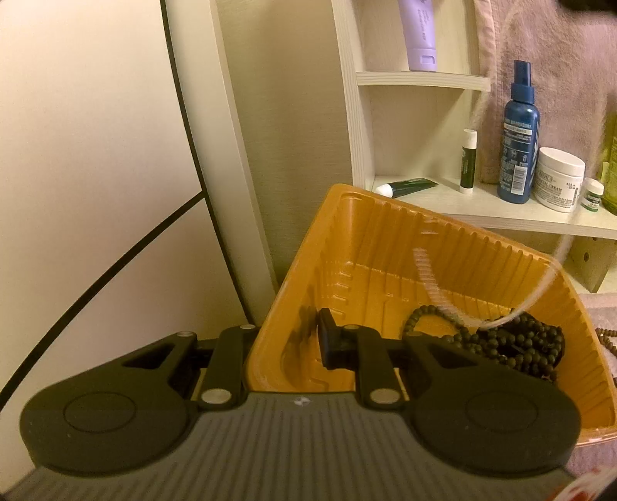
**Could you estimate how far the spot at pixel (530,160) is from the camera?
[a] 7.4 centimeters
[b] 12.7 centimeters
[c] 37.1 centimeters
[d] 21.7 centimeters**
d

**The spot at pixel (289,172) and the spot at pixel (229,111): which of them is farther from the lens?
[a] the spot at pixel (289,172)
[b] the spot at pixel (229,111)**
a

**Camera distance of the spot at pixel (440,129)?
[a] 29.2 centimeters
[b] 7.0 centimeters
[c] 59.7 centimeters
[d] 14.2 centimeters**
a

